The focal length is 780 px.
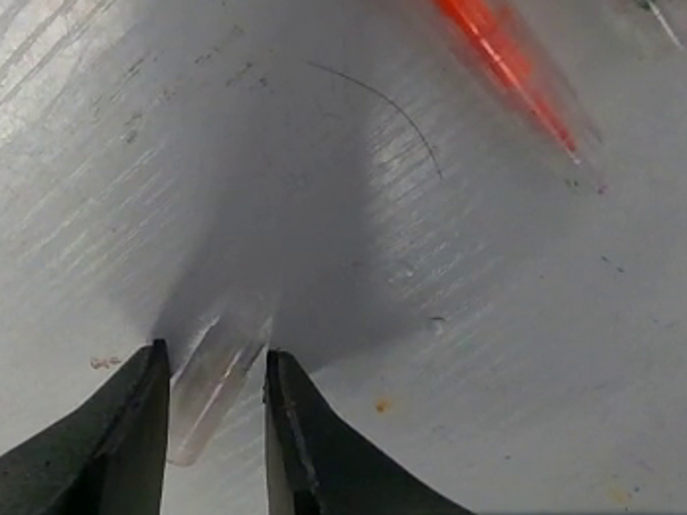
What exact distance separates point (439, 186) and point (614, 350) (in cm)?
5.0

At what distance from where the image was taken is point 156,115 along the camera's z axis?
126mm

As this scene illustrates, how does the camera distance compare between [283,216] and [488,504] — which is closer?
[283,216]

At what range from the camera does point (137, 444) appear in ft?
0.348

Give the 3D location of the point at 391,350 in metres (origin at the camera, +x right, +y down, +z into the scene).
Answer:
(0.009, 0.018, 0.152)

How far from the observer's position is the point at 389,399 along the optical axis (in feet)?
0.517

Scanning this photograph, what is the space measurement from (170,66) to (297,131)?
0.076 feet

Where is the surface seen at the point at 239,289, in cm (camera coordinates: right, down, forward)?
(-1.9, 0.6, 14.3)

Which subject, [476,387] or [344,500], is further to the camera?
[476,387]

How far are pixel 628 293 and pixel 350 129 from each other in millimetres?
61

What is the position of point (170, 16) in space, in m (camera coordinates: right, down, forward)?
(-0.027, -0.038, 0.119)

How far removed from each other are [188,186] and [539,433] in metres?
0.089

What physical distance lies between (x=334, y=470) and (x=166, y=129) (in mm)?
67

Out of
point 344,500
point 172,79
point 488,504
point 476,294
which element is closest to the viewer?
point 344,500

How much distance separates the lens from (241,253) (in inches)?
5.48

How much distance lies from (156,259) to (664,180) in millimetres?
89

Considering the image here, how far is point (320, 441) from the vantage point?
0.097m

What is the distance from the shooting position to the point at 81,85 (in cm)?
12.2

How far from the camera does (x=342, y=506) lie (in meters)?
0.076

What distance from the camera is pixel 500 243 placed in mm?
142

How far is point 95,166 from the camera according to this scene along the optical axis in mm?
129

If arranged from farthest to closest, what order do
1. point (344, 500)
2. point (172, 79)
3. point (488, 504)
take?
point (488, 504) > point (172, 79) > point (344, 500)
